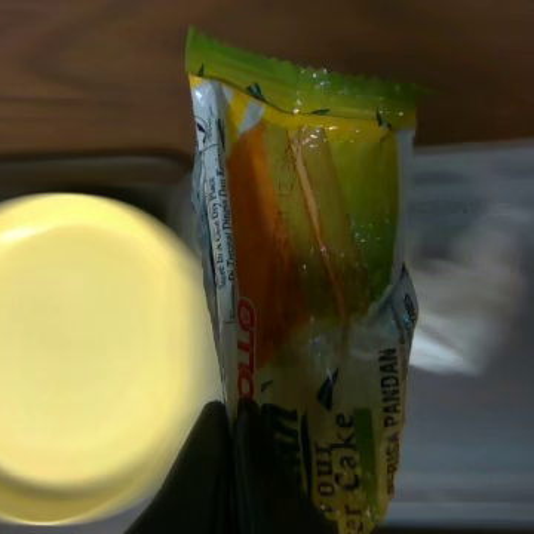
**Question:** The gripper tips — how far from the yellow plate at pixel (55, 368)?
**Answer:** approximately 8.5 in

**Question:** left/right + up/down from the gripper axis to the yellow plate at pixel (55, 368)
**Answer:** left: 3.9 in and down: 4.0 in

